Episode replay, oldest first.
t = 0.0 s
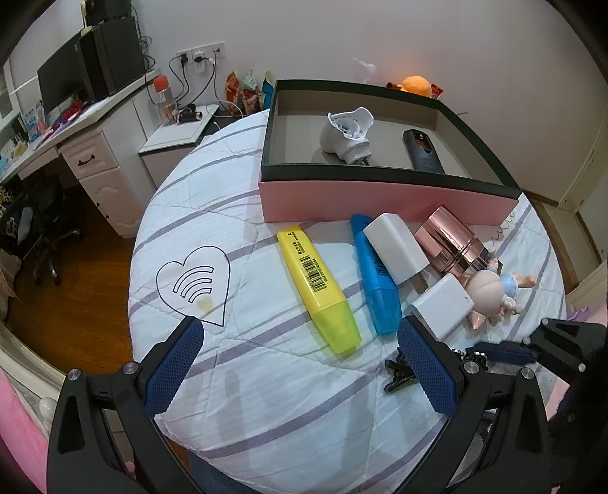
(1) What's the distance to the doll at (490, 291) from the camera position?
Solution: The camera is 5.3 in from the doll at (490, 291).
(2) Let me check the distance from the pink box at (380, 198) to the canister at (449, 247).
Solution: About 2.7 in, straight-line.
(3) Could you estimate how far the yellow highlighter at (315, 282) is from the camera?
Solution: I'd estimate 6.2 in.
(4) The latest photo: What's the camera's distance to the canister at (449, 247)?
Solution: Approximately 6.2 in.
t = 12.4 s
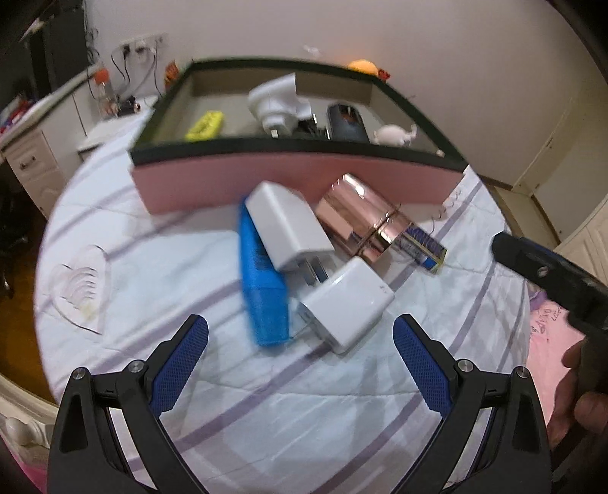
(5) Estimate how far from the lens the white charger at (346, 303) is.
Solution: Roughly 4.8 in.
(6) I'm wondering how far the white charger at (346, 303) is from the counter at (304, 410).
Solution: Best guess: 2.5 in.
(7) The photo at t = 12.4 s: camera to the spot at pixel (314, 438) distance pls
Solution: Maybe 3.7 in.
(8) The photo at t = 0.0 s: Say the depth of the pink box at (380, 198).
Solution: It's 7.2 in away.
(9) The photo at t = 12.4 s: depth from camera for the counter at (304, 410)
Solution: Depth: 4.0 in.
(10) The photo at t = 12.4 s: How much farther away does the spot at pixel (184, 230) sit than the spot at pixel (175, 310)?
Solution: By about 1.2 in.
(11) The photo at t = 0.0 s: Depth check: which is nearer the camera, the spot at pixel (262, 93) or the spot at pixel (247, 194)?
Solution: That's the spot at pixel (247, 194).
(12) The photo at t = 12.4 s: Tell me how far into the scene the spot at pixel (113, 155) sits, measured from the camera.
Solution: 7.0 in.
